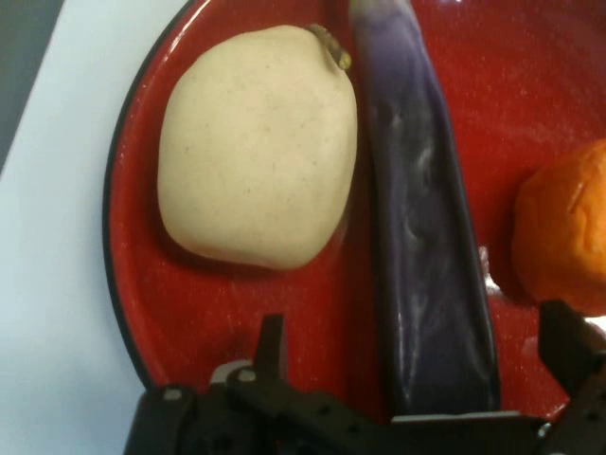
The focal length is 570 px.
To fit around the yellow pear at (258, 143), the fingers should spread 6.4 centimeters.
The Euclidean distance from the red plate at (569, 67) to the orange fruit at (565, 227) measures 9.0 centimeters.
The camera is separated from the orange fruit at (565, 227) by 18.9 centimeters.
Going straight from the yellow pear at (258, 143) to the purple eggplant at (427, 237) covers 6.7 centimeters.
